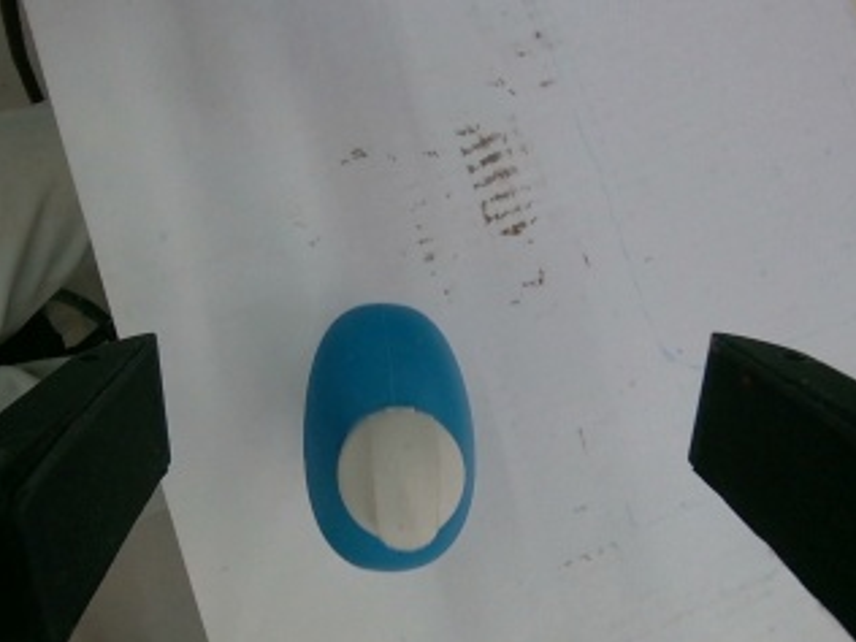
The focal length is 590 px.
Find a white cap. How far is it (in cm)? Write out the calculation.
Pixel: (399, 478)
Edges: (347, 434), (451, 512)
Span in the image = √((451 − 347)² + (512 − 434)²) = 130 px
Real span ≈ 3.2 cm
Depth = focal length × real span / span in the image = 590 × 3.2 / 130 = 14.5 cm
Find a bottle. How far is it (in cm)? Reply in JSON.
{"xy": [388, 429], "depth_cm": 15.0}
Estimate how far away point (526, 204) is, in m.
0.355
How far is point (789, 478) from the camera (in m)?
0.077
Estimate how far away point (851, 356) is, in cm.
36.3
